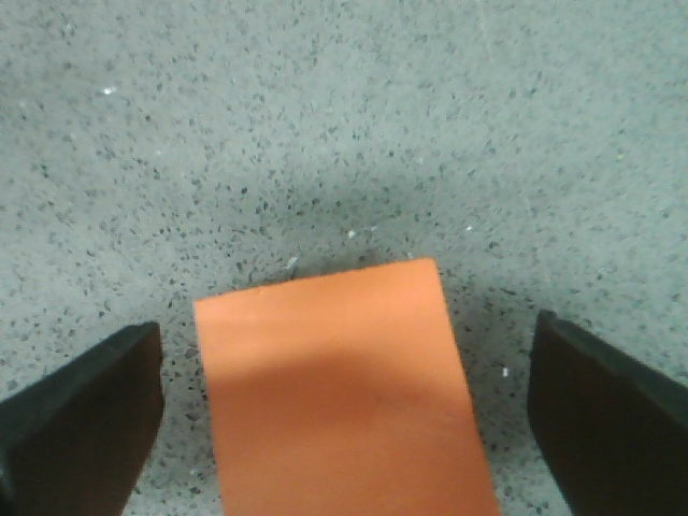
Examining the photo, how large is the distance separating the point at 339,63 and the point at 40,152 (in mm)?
116

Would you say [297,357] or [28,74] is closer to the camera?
[297,357]

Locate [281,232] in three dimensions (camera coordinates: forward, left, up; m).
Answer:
(0.190, 0.023, 0.000)

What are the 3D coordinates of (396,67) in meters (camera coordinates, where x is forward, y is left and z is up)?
(0.218, -0.021, 0.069)

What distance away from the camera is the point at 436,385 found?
0.121 meters

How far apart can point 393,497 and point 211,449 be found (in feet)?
0.249

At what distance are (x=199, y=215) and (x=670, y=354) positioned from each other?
0.584 ft

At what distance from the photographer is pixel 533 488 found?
0.174 m

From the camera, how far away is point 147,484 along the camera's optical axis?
16.1 centimetres

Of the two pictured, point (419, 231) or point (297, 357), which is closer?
point (297, 357)

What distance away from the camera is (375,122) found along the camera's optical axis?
209mm

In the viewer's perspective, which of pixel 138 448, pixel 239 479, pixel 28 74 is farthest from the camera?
pixel 28 74

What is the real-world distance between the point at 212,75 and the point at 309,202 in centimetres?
6.4

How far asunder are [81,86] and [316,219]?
10.1 centimetres

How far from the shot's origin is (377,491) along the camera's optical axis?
112 mm

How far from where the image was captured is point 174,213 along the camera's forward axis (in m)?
0.188

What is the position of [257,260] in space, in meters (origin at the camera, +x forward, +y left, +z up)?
(0.186, 0.031, -0.009)

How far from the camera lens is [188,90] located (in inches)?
8.01

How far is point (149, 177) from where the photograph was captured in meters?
0.191

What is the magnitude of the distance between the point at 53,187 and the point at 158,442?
0.094 meters

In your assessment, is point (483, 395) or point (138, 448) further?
point (483, 395)

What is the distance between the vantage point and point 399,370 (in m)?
0.121

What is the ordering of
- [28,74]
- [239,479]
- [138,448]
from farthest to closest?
1. [28,74]
2. [239,479]
3. [138,448]
